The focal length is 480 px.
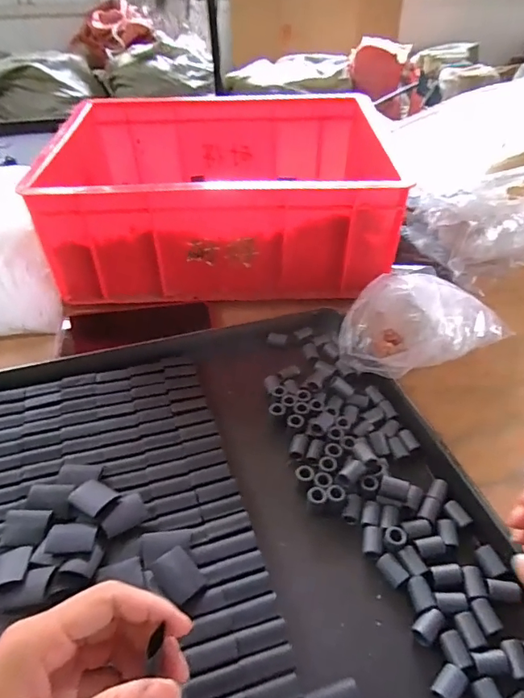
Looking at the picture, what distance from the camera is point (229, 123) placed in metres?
0.72

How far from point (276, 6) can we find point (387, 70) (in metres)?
0.69

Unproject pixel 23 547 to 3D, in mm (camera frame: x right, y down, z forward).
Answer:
(-164, 137, 327)

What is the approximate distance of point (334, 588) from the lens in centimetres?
32.4

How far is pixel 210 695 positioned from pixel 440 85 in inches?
46.07

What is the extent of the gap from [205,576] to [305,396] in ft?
0.58

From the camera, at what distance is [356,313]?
45.5 centimetres

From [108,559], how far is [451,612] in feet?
0.75

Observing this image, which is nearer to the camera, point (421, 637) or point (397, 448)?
point (421, 637)

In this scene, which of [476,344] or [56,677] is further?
[476,344]

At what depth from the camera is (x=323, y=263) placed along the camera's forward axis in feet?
1.78

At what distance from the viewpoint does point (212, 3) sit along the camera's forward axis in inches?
66.16

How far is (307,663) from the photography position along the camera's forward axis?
286 millimetres

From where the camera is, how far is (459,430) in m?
0.43

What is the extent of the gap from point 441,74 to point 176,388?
99.2 cm

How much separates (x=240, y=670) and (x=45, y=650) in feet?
0.39

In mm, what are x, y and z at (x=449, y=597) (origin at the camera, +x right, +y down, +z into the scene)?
(123, 164, 313)

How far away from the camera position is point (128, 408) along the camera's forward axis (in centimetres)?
43.1

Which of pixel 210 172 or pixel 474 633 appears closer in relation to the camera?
pixel 474 633

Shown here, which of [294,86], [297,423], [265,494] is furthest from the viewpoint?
[294,86]

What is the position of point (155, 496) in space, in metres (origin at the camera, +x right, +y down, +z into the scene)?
(-0.081, 0.112, 0.361)

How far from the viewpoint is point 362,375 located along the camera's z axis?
0.47 m

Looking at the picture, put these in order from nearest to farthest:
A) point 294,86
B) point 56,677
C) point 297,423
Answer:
point 56,677, point 297,423, point 294,86
